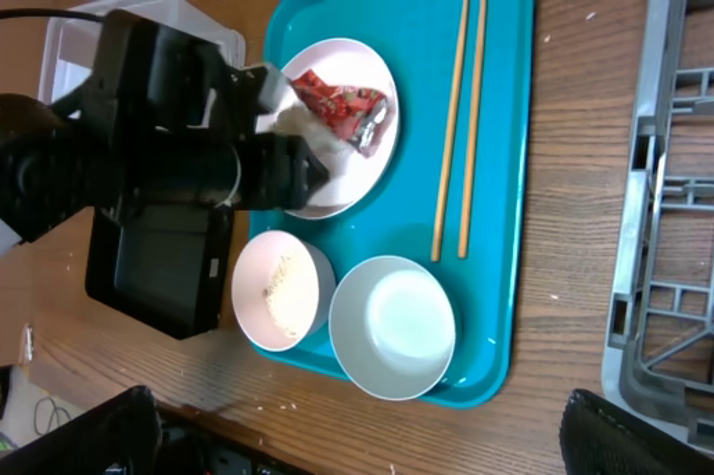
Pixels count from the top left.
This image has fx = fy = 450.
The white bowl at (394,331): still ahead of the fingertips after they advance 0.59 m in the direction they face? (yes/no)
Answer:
No
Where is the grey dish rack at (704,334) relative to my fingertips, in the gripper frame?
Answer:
Right: 0.222 m, down: 0.099 m and forward: 0.167 m
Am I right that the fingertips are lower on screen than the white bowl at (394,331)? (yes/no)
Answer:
Yes
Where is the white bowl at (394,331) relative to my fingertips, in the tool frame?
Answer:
Right: 0.032 m, down: 0.175 m and forward: 0.277 m
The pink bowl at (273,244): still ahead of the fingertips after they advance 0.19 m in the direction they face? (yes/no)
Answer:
Yes
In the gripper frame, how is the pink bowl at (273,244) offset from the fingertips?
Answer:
Left: 0.092 m, down: 0.127 m and forward: 0.368 m
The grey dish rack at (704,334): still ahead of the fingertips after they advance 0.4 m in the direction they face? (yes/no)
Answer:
No
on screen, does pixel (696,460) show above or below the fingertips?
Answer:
Below
